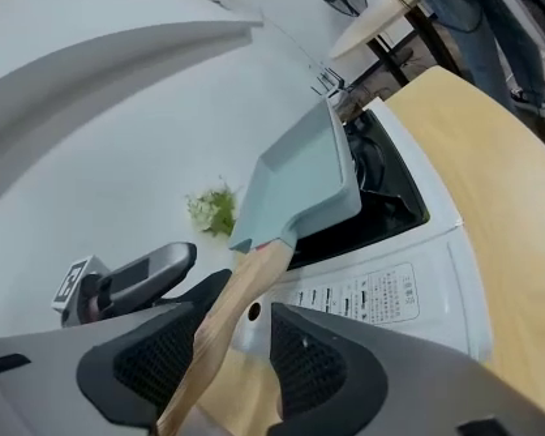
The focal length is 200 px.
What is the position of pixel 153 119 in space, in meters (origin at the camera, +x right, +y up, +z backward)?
(-0.368, 0.320, -0.507)

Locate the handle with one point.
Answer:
[224, 328]

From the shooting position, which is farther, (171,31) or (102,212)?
(171,31)

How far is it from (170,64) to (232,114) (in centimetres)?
37.4

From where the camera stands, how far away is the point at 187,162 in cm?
54.4

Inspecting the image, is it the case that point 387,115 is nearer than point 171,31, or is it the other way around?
point 387,115

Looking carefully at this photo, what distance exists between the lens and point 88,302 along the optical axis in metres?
0.121

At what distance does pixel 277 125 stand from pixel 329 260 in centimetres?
96.7

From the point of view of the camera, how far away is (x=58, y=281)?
0.752 feet

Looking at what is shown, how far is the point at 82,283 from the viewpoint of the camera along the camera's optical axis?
12.7 centimetres

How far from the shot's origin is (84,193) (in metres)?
0.311

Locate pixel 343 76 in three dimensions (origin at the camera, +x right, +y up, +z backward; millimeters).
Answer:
(969, 1725, -2162)

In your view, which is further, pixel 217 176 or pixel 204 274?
pixel 217 176

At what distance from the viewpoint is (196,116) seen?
2.102 feet

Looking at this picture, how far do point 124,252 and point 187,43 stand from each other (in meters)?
1.130

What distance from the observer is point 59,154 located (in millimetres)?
281

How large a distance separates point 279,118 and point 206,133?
22.34 inches

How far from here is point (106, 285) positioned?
0.133 m
